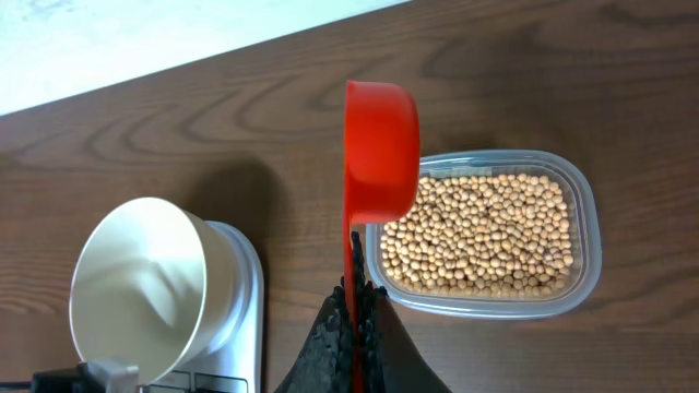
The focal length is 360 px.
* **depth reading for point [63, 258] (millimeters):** 520
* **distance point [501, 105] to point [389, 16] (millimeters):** 170
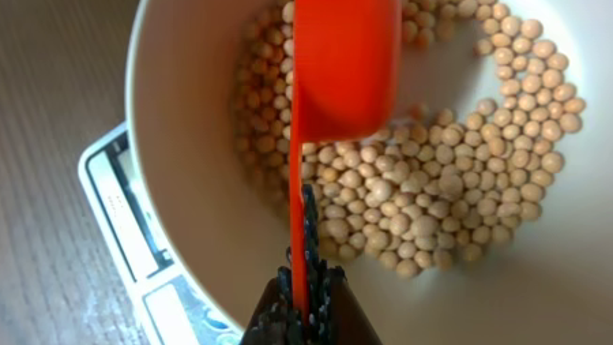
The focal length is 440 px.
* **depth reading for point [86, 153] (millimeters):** 218
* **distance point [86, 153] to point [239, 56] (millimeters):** 105
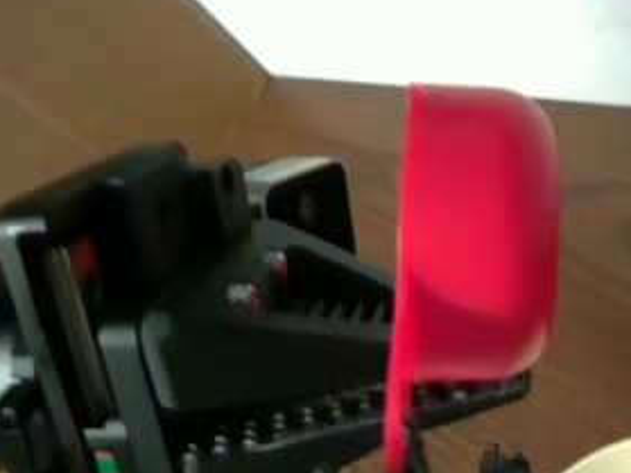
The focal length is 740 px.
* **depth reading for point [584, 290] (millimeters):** 488
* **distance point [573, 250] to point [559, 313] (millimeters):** 51
